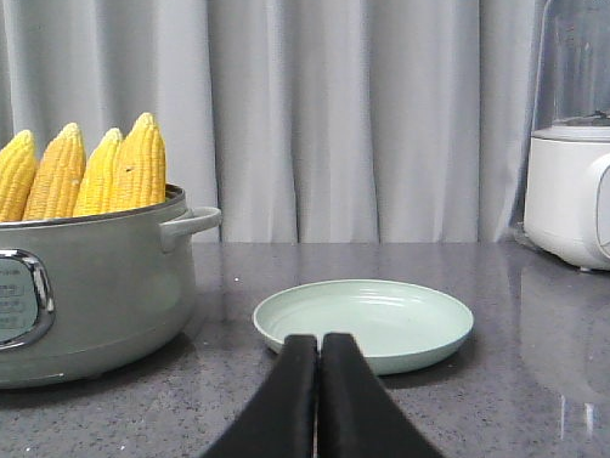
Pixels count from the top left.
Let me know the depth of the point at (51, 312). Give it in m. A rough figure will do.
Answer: It's 0.43m away.
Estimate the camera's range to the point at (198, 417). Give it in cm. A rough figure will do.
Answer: Estimated at 42cm.
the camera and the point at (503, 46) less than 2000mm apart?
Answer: yes
